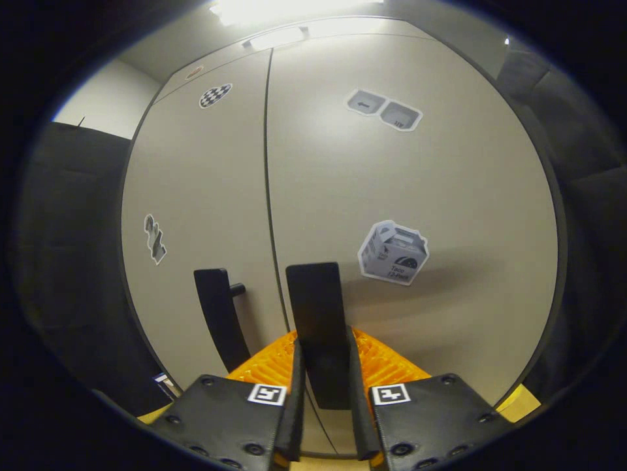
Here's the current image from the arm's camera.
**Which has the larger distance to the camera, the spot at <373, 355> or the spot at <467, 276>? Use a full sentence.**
Between the spot at <467, 276> and the spot at <373, 355>, the one that lies farther from the camera is the spot at <467, 276>.

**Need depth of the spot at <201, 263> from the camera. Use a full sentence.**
In this image, the depth of the spot at <201, 263> is roughly 0.175 meters.

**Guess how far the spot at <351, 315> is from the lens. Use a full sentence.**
The z-distance from the camera to the spot at <351, 315> is 0.138 meters.

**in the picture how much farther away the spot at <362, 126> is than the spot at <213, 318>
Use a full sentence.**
The range offset of the spot at <362, 126> beyond the spot at <213, 318> is 0.024 meters.

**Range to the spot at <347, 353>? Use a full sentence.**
Relative to the camera, the spot at <347, 353> sits at a depth of 0.101 meters.

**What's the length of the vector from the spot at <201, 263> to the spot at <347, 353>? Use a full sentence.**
Measured in 3D, the distance from the spot at <201, 263> to the spot at <347, 353> is 0.152 meters.

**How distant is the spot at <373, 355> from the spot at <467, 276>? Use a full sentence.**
The straight-line distance between the spot at <467, 276> and the spot at <373, 355> is 0.094 meters.

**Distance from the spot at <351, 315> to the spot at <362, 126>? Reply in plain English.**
Straight-line distance, the spot at <362, 126> to the spot at <351, 315>: 0.164 meters.

